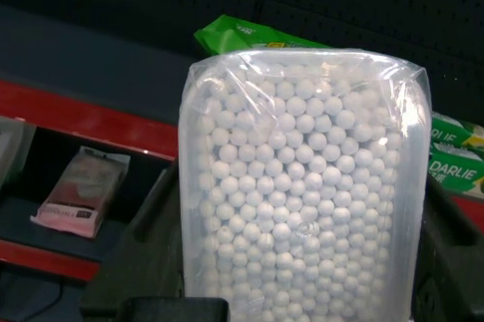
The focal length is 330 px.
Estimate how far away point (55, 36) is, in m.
0.41
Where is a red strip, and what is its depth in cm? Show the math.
Pixel: (81, 119)
Edges: (57, 130), (65, 98)
Span in pixels = sqrt((65 - 57)^2 + (130 - 98)^2) = 33 px
Real span: about 3.6 cm
Depth = focal length * real span / span in pixels = 330 * 3.6 / 33 = 36.0 cm
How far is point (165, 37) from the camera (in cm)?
57.1
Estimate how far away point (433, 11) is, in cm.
52.6
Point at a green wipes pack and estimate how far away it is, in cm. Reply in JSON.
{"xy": [232, 34], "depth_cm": 29.8}
